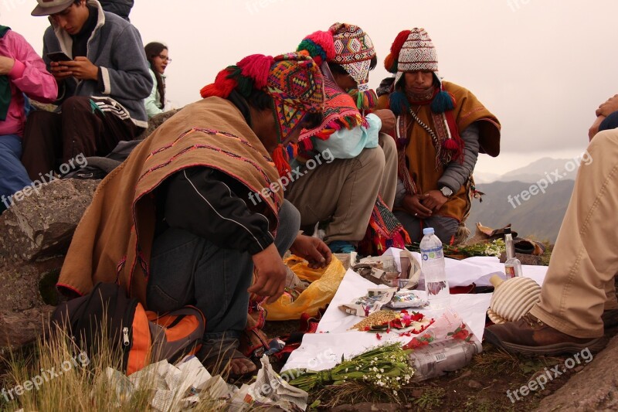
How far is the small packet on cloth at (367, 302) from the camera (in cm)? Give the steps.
Opposite edges: (347, 314), (395, 288)
Real span ≈ 31.7 cm
Apparent span = √((395 − 347)² + (314 − 288)²) = 55 px
Focal length ≈ 620 px
Depth = focal length × real span ÷ apparent span = 620 × 31.7 ÷ 55 = 357.3 cm
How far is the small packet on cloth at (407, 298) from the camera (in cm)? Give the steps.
Opposite edges: (387, 304), (428, 303)
Real span ≈ 23.2 cm
Apparent span = √((428 − 387)² + (304 − 303)²) = 41 px
Depth = focal length × real span ÷ apparent span = 620 × 23.2 ÷ 41 = 350.8 cm
